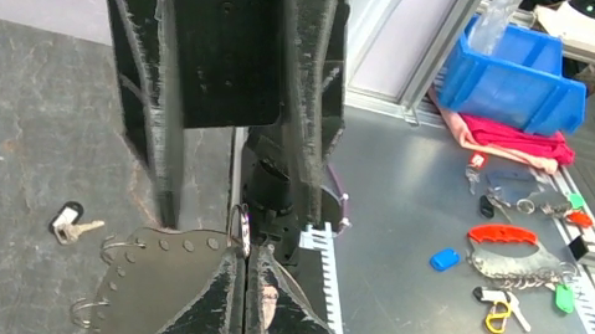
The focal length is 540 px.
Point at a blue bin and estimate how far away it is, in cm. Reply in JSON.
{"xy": [506, 86], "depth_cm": 85.4}
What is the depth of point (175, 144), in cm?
14.9
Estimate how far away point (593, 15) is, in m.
1.300
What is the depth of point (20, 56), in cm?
74.1
